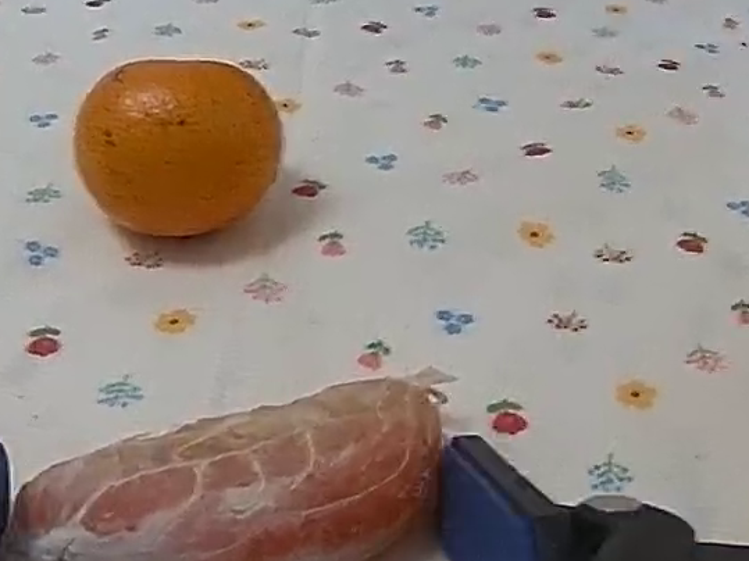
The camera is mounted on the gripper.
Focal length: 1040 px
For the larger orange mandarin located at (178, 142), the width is 4.2 cm.
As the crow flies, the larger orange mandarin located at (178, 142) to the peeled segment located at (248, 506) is 8.5 cm.
